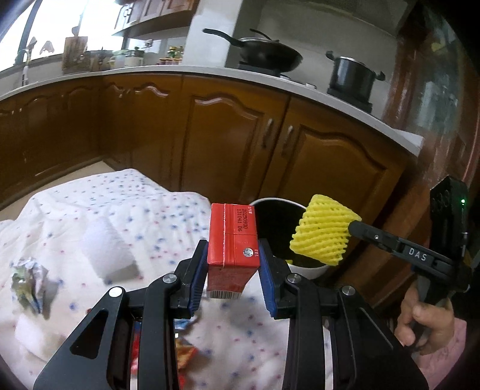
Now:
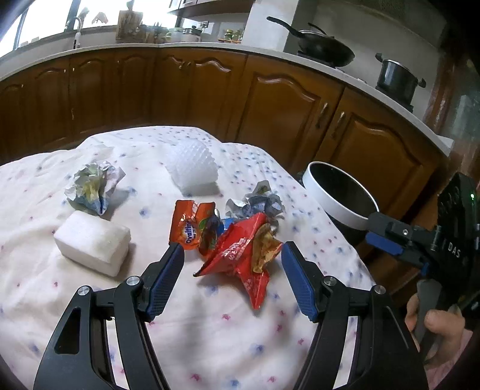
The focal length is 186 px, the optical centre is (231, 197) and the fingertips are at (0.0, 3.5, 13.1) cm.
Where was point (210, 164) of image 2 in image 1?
[120, 249]
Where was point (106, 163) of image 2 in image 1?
[31, 260]
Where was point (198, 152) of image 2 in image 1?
[105, 236]
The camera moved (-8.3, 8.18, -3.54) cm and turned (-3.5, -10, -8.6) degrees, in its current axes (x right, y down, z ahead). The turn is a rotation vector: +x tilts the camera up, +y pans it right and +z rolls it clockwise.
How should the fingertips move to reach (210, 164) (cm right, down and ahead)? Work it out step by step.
In image 1: (120, 249)
Lens distortion: too large to triangulate
Depth by eye ≈ 25.4 cm
Right of the camera = (x - centre x) × depth / focal length = (210 - 231) × 25.4 / 186 = -2.9 cm
Down from the camera = (y - centre y) × depth / focal length = (164 - 197) × 25.4 / 186 = -4.5 cm
Offset = (right, down, depth) - fingertips = (-2.9, -4.5, 25.4) - (0.0, 3.5, 13.1) = (-2.9, -8.0, 12.3) cm
Between the fingers? no
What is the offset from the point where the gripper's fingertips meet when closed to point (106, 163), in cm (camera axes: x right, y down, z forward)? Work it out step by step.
In image 1: (31, 260)
Lens distortion: too large to triangulate
Depth by eye ≈ 20.7 cm
Right of the camera ≈ -16.9 cm
Down from the camera ≈ -4.6 cm
Offset = (right, down, depth) - fingertips = (-16.9, -4.6, 20.7) - (0.0, 3.5, 13.1) = (-16.9, -8.1, 7.6) cm
Between the fingers? no
